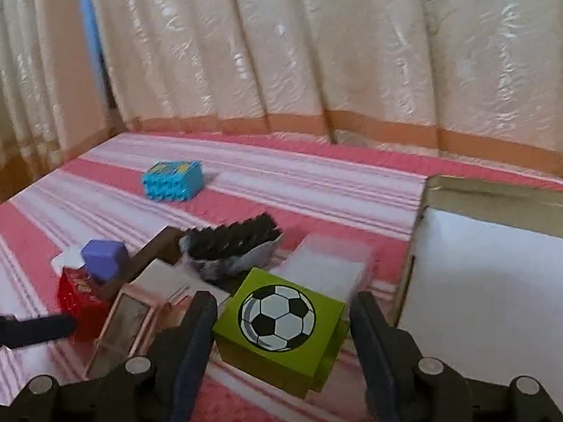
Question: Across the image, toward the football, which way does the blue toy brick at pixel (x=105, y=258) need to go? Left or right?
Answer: right

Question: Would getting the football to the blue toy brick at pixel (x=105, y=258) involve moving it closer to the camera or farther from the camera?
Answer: farther

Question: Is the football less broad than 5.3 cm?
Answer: yes

